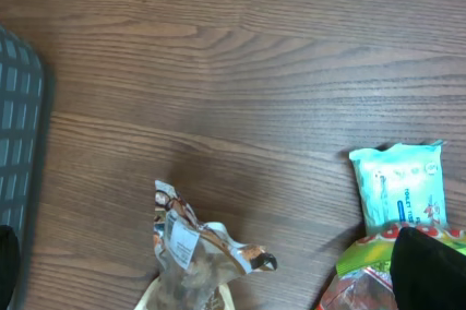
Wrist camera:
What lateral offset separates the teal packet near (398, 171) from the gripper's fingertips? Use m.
right: 0.183 m
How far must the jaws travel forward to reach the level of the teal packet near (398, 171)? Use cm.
20.1 cm
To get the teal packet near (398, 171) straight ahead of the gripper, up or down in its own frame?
down
